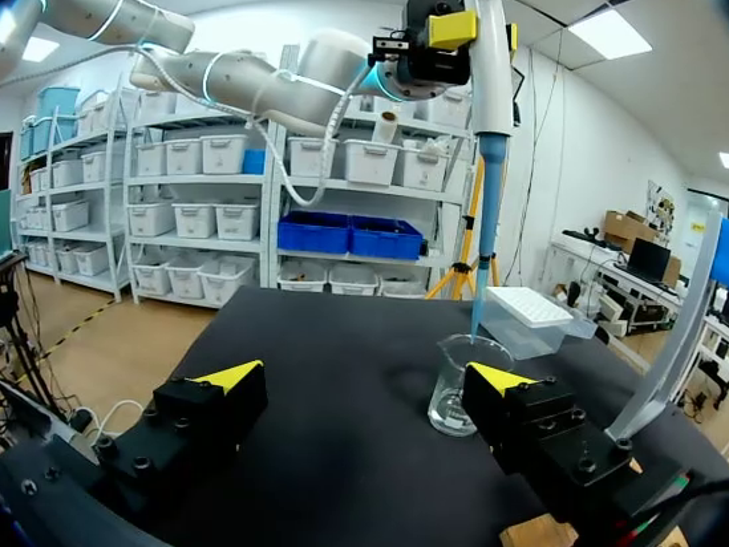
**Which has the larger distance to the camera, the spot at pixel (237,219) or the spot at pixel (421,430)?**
the spot at pixel (237,219)

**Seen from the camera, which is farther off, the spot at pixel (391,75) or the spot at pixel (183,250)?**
the spot at pixel (183,250)

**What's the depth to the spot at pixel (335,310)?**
about 45.8 cm

